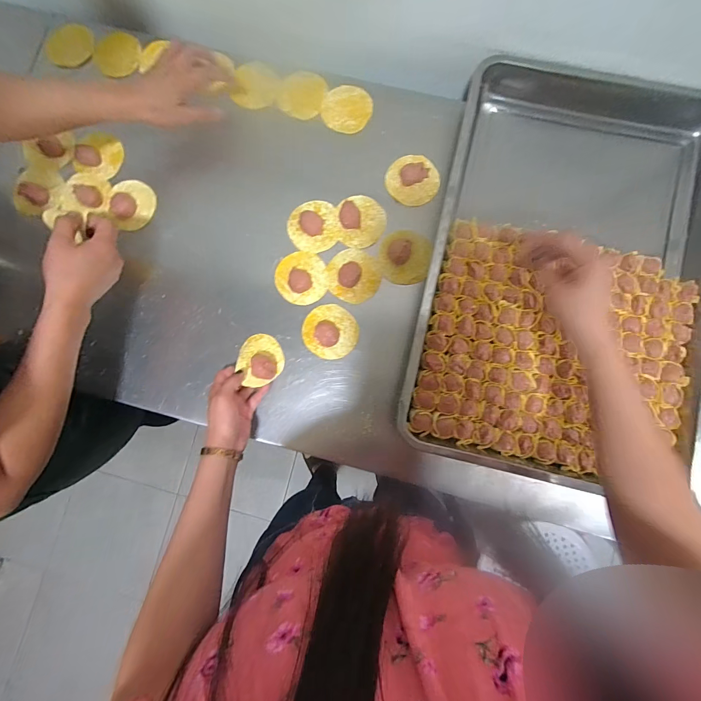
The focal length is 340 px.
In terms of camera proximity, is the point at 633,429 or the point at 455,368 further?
the point at 455,368

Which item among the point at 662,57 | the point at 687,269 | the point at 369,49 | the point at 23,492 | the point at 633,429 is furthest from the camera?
the point at 369,49

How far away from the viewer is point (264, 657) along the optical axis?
174mm

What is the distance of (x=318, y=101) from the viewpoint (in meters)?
0.56

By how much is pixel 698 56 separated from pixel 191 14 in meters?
0.86

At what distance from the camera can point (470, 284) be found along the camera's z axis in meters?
0.49

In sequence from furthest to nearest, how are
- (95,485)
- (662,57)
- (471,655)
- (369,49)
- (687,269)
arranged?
(95,485) > (369,49) > (662,57) > (687,269) > (471,655)

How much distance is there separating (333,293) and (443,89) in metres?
0.60

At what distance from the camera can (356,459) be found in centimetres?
49.4

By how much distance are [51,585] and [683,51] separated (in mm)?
2300

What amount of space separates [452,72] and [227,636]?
988mm

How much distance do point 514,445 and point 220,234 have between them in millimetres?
534

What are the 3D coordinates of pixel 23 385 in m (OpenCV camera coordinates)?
(-0.357, 0.038, 0.370)

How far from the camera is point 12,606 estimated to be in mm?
1250

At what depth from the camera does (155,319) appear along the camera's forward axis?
530 millimetres

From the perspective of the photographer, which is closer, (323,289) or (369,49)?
(323,289)

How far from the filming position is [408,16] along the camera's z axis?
27.34 inches

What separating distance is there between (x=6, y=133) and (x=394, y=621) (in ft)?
2.24

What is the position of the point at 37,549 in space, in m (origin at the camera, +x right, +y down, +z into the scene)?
(-1.156, 0.735, 1.251)

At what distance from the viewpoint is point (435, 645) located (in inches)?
7.12

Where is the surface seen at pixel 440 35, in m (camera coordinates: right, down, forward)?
(0.188, -0.659, 0.709)

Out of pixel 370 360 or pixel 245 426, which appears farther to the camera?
pixel 370 360

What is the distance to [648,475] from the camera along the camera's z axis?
296 millimetres
